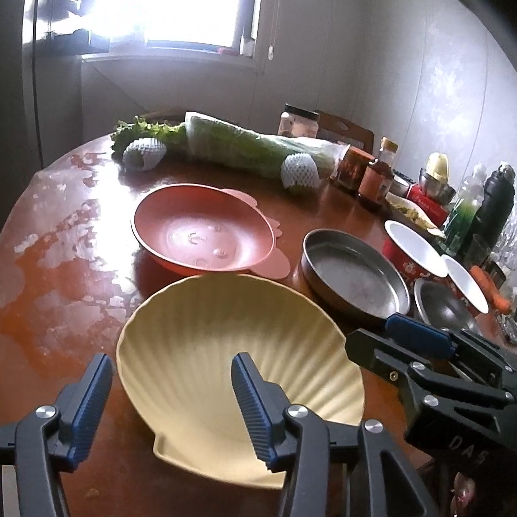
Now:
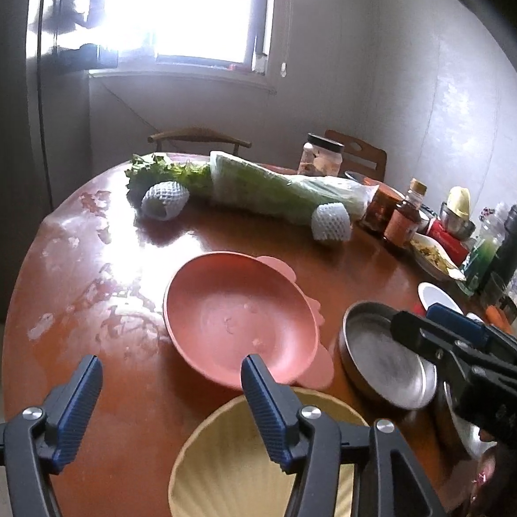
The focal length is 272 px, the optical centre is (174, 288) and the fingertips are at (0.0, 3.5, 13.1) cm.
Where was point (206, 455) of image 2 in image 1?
[160, 328]
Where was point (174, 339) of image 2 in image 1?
[142, 241]
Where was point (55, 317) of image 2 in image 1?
[39, 236]
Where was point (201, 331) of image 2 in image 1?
[166, 240]
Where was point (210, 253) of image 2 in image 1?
[178, 185]
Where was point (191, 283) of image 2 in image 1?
[159, 206]
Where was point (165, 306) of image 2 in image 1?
[133, 220]
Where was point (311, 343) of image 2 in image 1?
[268, 247]
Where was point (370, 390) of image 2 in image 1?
[334, 294]
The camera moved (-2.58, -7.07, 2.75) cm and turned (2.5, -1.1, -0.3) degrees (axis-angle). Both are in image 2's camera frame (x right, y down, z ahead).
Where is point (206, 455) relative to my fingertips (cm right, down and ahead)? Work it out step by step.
Match in image 1: (160, 328)
Lens distortion: too large to triangulate
Estimated depth ≈ 14.4 cm
Right of the camera ≈ 2.0 cm
Down from the camera ≈ 10.2 cm
Offset = (right, down, depth) − fingertips = (2.0, 10.2, 14.4) − (0.0, 3.5, 13.1) = (2.0, 6.7, 1.3) cm
Between the fingers? no
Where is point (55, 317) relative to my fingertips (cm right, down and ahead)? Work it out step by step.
Match in image 1: (39, 236)
Lens distortion: too large to triangulate
Estimated depth ≈ 23.2 cm
Right of the camera ≈ -10.9 cm
Down from the camera ≈ 2.7 cm
Offset = (right, down, depth) − fingertips = (-10.9, 2.7, 23.2) − (0.0, 3.5, 13.1) = (-10.9, -0.8, 10.1) cm
Between the fingers? no
